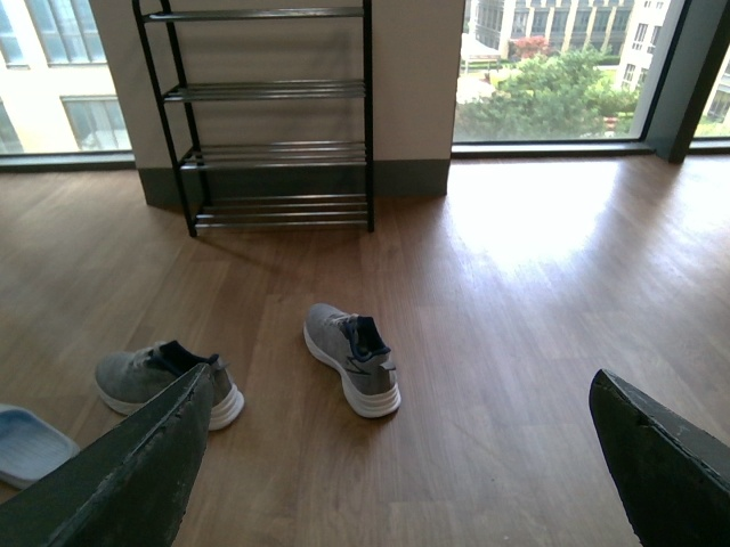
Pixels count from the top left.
Straight-line distance, the sneaker at <346, 341> to the rack at <348, 207>? Use a full sentence.
=> Measured in 3D, the distance from the sneaker at <346, 341> to the rack at <348, 207> is 0.703m.
what length is the sneaker at <346, 341>
Use a full sentence.
=> Measured end to end, the sneaker at <346, 341> is approximately 0.224m.
the depth at the sneaker at <346, 341>? Use a full sentence.
=> The sneaker at <346, 341> lies at roughly 0.701m from the camera.
Say the depth of the rack at <348, 207>. Use a full sentence.
=> Relative to the camera, the rack at <348, 207> sits at a depth of 1.335m.
